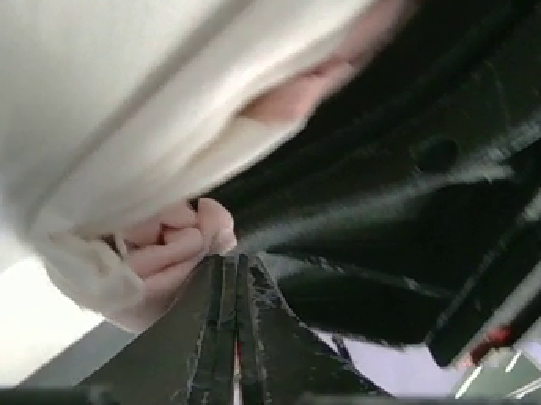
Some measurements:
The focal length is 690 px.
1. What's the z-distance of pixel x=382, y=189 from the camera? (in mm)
147mm
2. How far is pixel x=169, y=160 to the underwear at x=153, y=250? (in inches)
0.8in
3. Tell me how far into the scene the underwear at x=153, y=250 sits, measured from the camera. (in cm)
14.0cm
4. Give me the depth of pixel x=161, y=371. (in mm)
82mm
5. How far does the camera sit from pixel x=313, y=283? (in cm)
18.2cm
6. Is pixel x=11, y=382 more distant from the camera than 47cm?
nope
